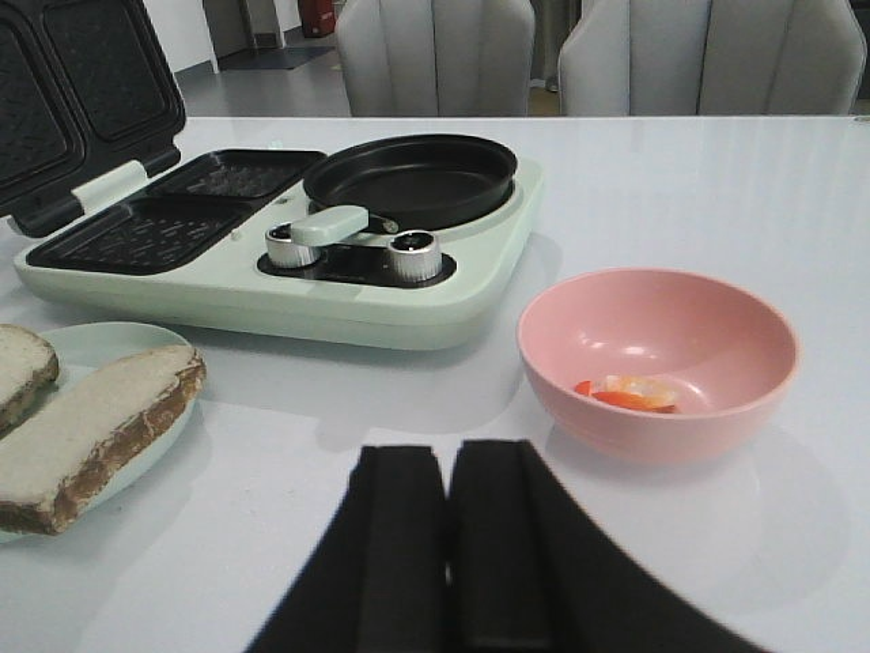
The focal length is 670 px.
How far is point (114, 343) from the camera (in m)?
0.460
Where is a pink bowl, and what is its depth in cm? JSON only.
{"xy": [687, 329], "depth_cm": 38.0}
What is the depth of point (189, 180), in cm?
61.2
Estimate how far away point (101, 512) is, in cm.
34.4
